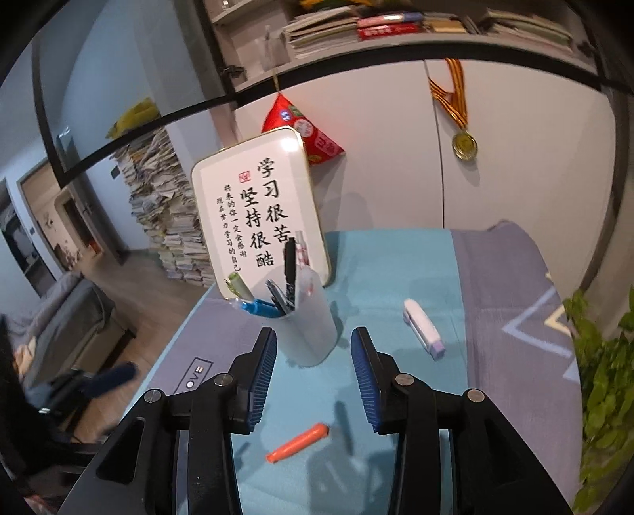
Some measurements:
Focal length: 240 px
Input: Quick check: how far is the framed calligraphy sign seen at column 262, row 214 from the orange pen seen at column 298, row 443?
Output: Approx. 29.3 cm
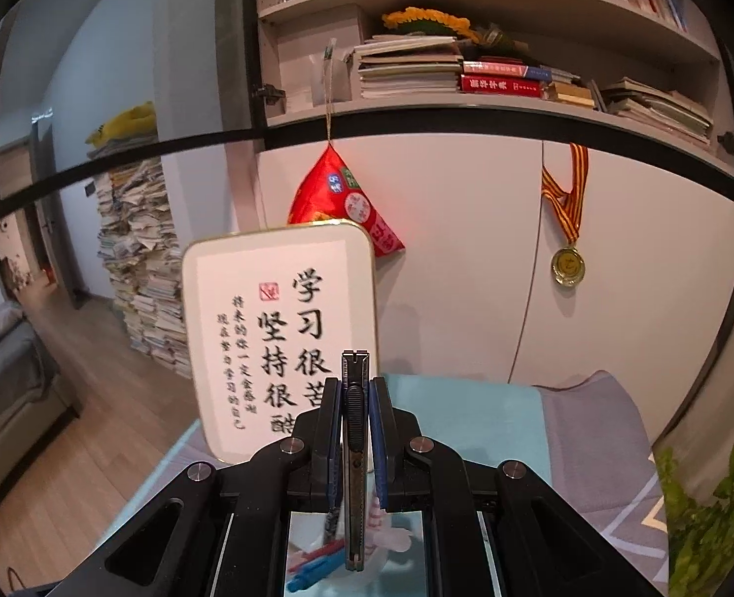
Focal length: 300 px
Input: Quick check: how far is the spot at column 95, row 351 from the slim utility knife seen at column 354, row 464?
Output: Approx. 211.5 cm
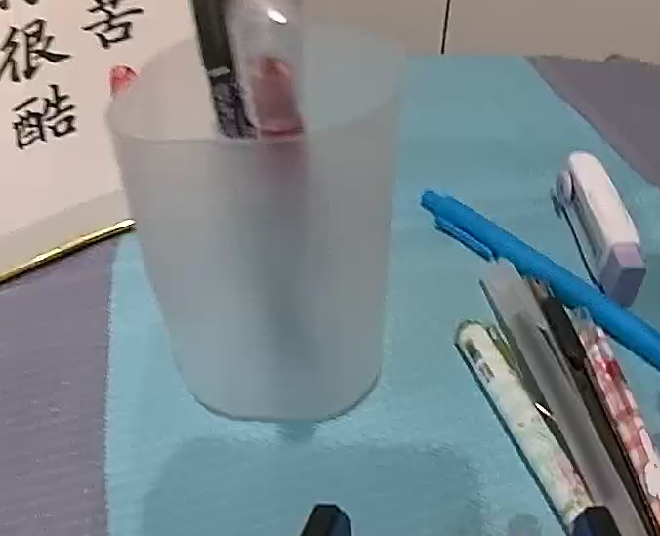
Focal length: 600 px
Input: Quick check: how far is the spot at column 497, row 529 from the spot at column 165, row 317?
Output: Approx. 10.9 cm
